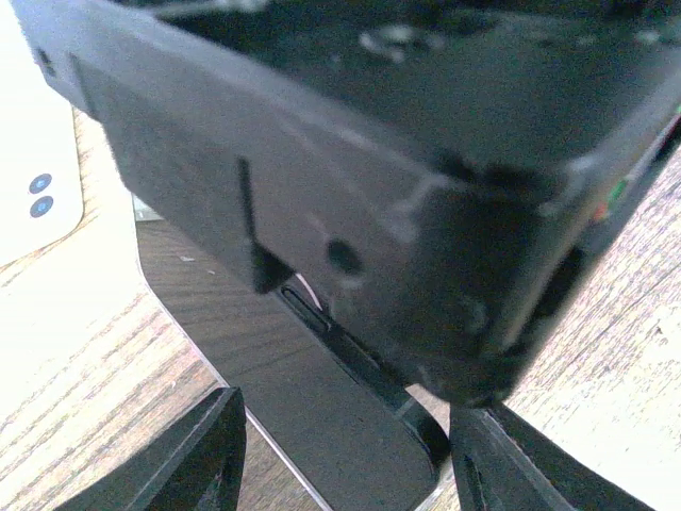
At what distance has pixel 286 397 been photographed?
130 mm

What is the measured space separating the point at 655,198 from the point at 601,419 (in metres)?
0.097

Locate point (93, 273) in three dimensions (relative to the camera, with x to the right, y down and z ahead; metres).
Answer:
(-0.129, 0.007, 0.212)

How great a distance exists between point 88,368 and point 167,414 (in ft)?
0.158

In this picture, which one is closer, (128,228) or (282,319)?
(282,319)

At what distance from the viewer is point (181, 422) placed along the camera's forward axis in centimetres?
7.5

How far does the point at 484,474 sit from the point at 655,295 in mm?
123

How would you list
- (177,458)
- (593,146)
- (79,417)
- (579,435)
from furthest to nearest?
(79,417) > (579,435) > (177,458) > (593,146)

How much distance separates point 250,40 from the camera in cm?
3.2

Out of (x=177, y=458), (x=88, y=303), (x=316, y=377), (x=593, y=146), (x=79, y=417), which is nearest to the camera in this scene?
(x=593, y=146)

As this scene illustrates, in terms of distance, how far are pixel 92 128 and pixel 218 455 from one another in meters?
0.257

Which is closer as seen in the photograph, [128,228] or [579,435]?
[579,435]

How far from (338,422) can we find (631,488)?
0.101 metres

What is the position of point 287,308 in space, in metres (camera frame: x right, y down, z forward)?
(-0.015, 0.013, 0.112)

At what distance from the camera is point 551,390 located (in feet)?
0.492

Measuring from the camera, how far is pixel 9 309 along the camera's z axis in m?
0.212

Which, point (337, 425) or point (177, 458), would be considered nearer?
point (177, 458)

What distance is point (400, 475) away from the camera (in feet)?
0.335

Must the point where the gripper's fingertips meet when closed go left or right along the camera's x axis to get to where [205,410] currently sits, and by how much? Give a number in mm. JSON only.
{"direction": "left", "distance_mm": 27}

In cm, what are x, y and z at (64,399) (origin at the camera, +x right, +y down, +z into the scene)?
(-12.5, 6.3, 18.3)

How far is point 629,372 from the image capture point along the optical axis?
0.148 metres

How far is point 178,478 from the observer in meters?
0.065

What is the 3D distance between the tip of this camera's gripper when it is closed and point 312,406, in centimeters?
2.9

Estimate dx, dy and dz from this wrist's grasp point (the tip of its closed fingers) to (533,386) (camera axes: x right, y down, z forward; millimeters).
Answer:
(68, 12, 56)

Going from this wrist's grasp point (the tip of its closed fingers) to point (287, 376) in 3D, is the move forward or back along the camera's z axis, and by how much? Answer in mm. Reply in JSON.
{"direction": "forward", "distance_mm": 29}

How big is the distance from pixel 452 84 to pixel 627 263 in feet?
0.565

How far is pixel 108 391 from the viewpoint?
181mm
